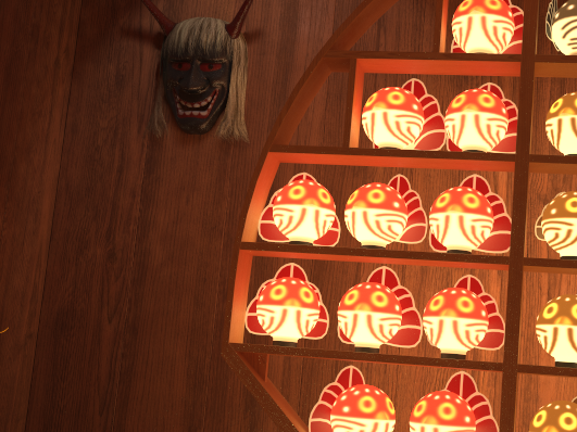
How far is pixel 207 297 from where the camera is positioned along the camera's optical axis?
9.10ft

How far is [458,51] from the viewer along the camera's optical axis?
2.22m

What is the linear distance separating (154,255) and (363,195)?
962 millimetres

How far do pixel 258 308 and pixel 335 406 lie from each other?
10.6 inches

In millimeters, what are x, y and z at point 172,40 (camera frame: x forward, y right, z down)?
(2865, -336, -512)

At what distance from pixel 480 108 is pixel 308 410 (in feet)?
3.43

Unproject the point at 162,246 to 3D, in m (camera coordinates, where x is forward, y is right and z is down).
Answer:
(2.83, -0.36, 0.09)

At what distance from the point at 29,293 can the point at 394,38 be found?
128cm

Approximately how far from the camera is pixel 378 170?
2.71 metres

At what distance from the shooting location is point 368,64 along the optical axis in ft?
7.08

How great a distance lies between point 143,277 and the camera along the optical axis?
2.83 m

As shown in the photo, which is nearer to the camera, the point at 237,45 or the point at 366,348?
the point at 366,348

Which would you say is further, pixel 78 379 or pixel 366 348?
pixel 78 379

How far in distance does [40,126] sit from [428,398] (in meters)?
1.48

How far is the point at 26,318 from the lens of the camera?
2821 millimetres

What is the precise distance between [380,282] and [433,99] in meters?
0.43

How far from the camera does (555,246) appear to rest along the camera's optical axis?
1.97 meters

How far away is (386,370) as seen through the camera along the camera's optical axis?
2.60m

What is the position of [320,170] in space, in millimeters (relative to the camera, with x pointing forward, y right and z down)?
(2759, 92, -129)

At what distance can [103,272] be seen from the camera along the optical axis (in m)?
2.87

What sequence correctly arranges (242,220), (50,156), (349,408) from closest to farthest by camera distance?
1. (349,408)
2. (242,220)
3. (50,156)

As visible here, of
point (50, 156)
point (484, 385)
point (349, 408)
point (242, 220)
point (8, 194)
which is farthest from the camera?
point (50, 156)

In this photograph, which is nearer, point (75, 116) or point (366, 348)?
point (366, 348)
